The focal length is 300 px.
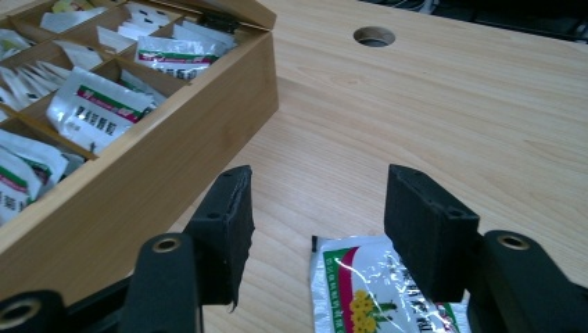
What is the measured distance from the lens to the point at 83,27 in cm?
24.5

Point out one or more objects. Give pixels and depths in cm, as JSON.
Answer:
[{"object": "foil tea sachet", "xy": [368, 292], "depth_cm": 16.7}]

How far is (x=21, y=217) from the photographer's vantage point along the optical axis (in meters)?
0.128

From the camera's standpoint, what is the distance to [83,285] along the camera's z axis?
6.29 inches

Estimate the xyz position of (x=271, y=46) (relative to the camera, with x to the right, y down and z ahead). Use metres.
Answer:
(-0.017, -0.092, 0.231)

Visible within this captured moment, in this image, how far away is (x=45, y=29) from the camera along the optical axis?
242 mm

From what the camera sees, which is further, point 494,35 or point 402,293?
point 494,35

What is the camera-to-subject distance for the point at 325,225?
8.08 inches

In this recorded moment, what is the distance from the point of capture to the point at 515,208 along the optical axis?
0.208 meters

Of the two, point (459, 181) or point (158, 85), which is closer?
point (158, 85)

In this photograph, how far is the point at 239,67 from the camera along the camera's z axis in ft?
0.681

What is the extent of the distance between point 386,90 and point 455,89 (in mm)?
68

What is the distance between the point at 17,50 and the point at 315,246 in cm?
27.0

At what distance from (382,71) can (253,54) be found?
6.23 inches

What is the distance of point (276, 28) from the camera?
0.381 metres

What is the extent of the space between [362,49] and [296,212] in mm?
225

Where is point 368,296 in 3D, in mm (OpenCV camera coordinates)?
(41, 72, 166)

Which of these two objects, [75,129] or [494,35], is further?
[494,35]
